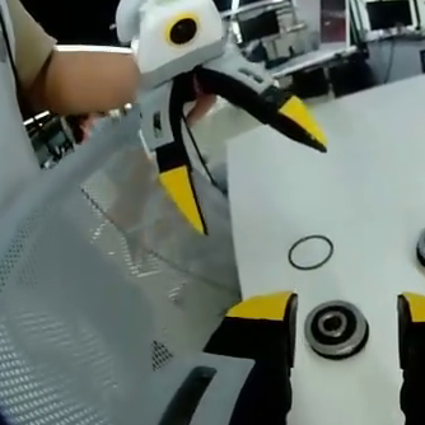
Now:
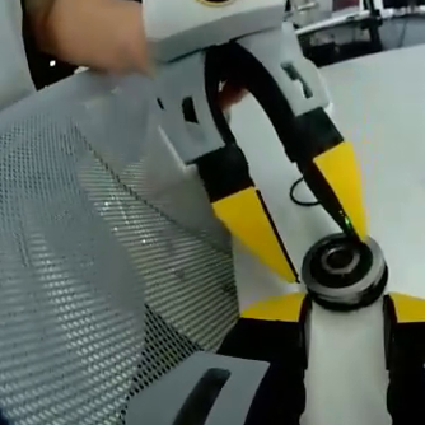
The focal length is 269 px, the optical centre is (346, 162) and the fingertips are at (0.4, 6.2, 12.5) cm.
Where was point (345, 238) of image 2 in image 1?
[336, 306]
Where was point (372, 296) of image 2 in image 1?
[358, 347]
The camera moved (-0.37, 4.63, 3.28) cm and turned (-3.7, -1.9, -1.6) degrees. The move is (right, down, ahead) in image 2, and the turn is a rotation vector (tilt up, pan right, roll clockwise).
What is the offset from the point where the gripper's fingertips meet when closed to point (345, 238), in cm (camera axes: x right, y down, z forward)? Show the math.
Match in image 1: (336, 306)
Lens distortion: too large to triangulate
Depth by eye ≈ 13.6 cm
Right of the camera ≈ -0.1 cm
Down from the camera ≈ 4.0 cm
From the fingertips = (right, down, depth) − fingertips = (-0.1, 4.0, 13.6) − (0.4, 6.2, 12.5) = (-0.5, -2.2, 1.1) cm
Between the fingers? no
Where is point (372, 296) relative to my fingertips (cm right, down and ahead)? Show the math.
Match in image 1: (358, 347)
Lens distortion: too large to triangulate
Depth by eye ≈ 11.6 cm
Right of the camera ≈ 1.2 cm
Down from the camera ≈ 6.4 cm
From the fingertips = (right, down, depth) − fingertips = (1.2, 6.4, 11.6) − (0.4, 6.2, 12.5) = (0.8, 0.2, -0.9) cm
Between the fingers? yes
